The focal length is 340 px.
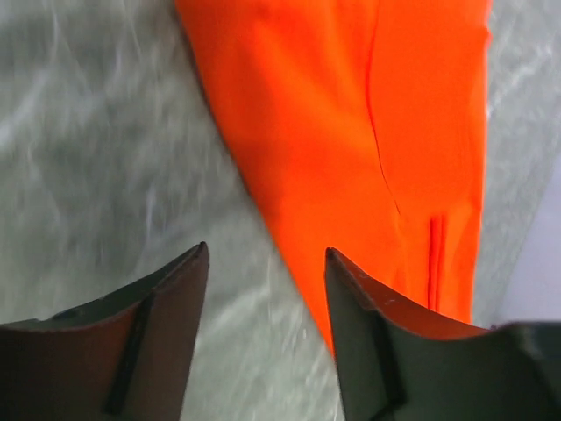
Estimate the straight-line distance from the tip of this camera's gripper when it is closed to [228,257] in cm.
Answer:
4.8

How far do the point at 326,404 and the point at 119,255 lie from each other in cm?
27.6

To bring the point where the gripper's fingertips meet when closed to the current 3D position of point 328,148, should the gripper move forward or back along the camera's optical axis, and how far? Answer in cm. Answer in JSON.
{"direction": "forward", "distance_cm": 3.6}

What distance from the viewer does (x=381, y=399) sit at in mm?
69

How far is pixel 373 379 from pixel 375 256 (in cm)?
19.4

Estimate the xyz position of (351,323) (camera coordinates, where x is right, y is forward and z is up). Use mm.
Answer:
(20, 95, -31)

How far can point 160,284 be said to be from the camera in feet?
0.323

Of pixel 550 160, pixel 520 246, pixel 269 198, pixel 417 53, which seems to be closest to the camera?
pixel 269 198

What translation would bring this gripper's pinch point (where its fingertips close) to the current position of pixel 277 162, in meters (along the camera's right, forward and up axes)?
(0.005, 0.022, 0.043)

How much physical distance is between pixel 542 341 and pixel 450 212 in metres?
0.332

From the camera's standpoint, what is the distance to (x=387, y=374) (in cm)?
6.3

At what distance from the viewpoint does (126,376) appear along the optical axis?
0.240ft

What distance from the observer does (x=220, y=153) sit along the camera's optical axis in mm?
166

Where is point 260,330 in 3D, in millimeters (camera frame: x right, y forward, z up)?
(-12, 231, -79)

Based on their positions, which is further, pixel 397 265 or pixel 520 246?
pixel 520 246

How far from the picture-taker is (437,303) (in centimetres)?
39.6

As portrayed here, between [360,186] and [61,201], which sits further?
[360,186]

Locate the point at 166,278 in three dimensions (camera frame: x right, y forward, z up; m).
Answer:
(-0.034, 0.104, -0.020)

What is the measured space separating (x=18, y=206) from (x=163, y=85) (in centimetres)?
7.0

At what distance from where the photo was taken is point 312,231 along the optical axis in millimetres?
207

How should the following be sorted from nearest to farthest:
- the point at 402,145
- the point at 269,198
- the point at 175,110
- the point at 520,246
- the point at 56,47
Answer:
1. the point at 56,47
2. the point at 175,110
3. the point at 269,198
4. the point at 402,145
5. the point at 520,246

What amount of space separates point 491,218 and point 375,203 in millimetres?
322

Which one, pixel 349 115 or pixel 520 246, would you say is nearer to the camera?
pixel 349 115

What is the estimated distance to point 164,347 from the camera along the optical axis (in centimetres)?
9.6

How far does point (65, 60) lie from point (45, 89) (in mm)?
12

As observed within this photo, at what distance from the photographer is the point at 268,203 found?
187mm

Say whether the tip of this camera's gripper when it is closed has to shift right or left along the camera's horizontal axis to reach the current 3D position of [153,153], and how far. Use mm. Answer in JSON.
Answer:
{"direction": "left", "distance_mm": 47}
